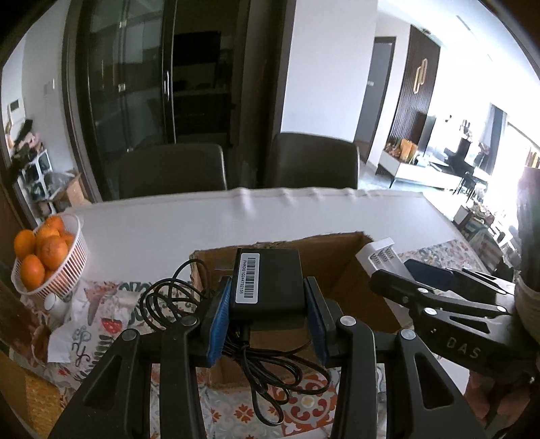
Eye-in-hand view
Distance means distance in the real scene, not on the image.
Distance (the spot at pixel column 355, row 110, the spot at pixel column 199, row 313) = 1.63 meters.
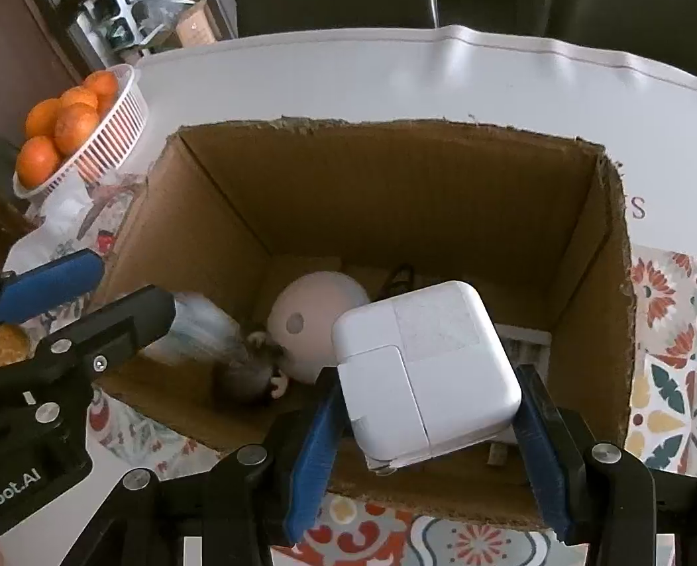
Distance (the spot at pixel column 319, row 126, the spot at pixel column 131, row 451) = 0.31 meters.
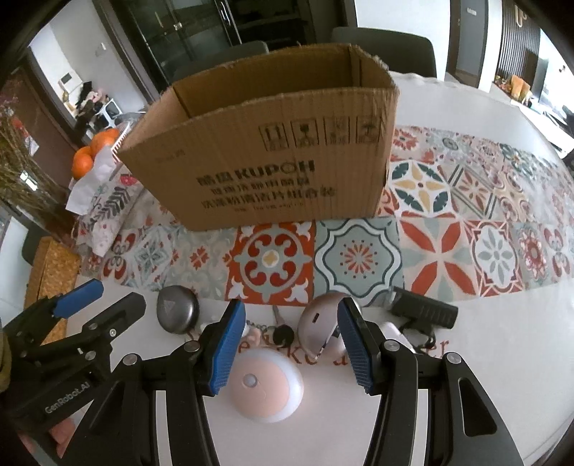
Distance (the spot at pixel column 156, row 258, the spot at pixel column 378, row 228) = 0.29 meters.
